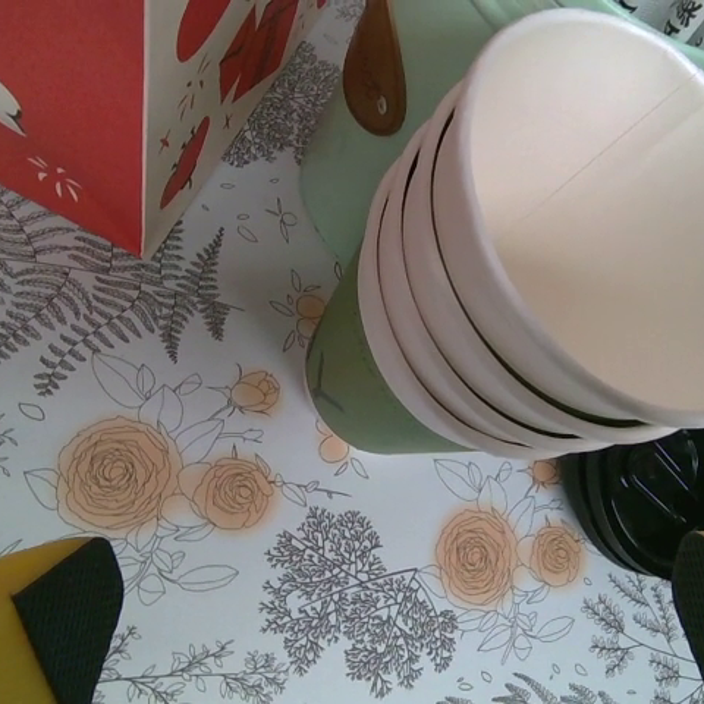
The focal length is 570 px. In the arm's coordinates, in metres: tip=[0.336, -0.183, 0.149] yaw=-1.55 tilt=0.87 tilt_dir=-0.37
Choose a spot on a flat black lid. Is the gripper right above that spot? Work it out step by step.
Flat black lid: at (659, 492)
Spot straight below the gripper: (246, 555)
Offset right in the picture ≈ 0.184 m
Offset up in the picture ≈ 0.025 m
Picture right, in the arm's axes = (cos(yaw), sin(yaw)) = (cos(-1.55), sin(-1.55)) = (0.021, -1.000)
Picture up, in the arm's axes = (-sin(yaw), cos(yaw)) = (1.000, 0.021)
Move = offset right · picture right + offset up · picture up = 0.184 · (0.021, -1.000) + 0.025 · (1.000, 0.021) = (0.029, -0.183) m
New position = tip + move = (0.336, -0.183) + (0.029, -0.183) = (0.365, -0.366) m
Length of the move = √(0.029² + (-0.183)²) = 0.185 m
Lined up (within 0.02 m)? 0.185 ≥ 0.02, so no
